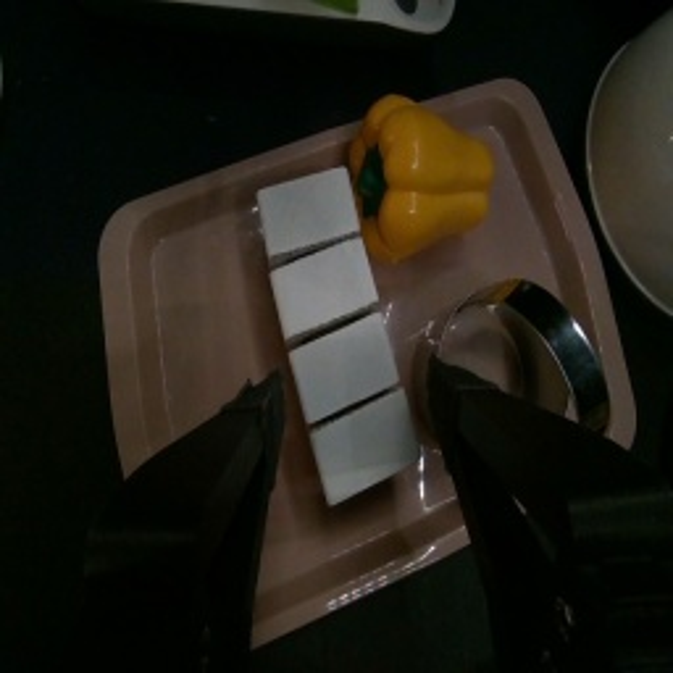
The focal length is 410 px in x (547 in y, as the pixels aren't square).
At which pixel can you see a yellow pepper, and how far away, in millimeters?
(421, 172), 163 millimeters

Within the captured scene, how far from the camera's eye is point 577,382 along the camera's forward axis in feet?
0.430

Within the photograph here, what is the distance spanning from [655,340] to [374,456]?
15.6cm

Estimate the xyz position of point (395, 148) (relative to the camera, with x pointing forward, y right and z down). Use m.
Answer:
(0.162, 0.022, -0.055)

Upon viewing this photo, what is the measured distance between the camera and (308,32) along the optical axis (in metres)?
0.199

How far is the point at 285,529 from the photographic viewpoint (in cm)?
17.0

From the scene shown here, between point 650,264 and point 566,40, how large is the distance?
0.359 feet

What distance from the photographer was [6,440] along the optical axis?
17.0cm

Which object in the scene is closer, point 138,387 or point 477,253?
point 138,387

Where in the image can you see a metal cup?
(540, 356)

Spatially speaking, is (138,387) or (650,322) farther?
(650,322)

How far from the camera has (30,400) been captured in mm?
173

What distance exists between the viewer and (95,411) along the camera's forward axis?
17.6cm

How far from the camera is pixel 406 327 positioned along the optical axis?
19.0cm

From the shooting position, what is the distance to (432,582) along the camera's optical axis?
176mm

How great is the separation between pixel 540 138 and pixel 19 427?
256 mm

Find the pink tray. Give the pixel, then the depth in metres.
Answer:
(180, 277), 0.187 metres

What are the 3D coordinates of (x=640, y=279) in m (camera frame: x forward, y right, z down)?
(0.194, 0.143, -0.019)

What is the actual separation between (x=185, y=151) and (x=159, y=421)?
0.318ft
